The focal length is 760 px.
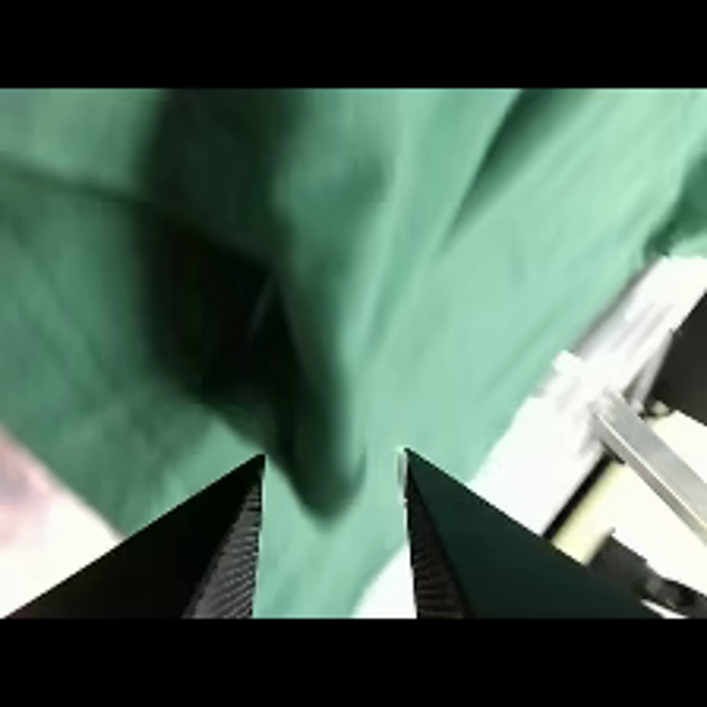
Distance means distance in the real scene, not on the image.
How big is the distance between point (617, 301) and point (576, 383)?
65 mm

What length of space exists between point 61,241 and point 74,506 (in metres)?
0.067

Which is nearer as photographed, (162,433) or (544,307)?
(162,433)

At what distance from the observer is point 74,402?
0.159 metres

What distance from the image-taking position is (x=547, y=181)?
28.8cm

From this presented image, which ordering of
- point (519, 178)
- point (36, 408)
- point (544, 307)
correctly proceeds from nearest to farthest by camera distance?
point (36, 408) → point (519, 178) → point (544, 307)

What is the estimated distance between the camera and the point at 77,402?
160 mm

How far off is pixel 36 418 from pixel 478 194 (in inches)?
6.28

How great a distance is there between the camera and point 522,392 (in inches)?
16.24

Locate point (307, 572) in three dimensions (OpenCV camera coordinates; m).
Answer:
(-0.009, 0.085, 0.310)

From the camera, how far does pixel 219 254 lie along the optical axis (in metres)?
0.171

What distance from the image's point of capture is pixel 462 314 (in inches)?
11.57

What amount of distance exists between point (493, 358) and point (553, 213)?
0.072 meters

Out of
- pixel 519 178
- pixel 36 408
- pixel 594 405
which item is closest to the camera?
pixel 36 408

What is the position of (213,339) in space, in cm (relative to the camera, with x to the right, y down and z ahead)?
(-2.8, -0.6, 18.4)

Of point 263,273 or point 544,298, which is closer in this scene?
point 263,273

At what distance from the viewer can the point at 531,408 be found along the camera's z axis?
0.476 m

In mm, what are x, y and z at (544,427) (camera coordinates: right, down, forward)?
(151, 44, 535)

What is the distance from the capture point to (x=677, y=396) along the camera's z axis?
2.380ft

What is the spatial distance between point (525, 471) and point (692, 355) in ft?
0.789

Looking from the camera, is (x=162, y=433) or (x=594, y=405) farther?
(x=594, y=405)

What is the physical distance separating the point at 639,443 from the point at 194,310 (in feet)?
1.589

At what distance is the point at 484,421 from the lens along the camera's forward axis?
0.389 m
